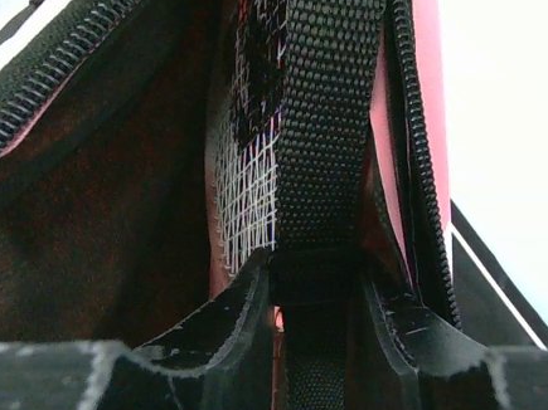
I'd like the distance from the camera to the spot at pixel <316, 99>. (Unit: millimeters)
About 99mm
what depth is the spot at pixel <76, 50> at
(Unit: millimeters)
About 85mm
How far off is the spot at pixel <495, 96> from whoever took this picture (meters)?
About 0.297m
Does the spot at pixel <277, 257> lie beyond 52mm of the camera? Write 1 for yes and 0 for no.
1
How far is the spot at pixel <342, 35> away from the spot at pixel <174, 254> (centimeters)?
About 10.0cm
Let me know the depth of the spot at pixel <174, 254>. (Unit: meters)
About 0.169m
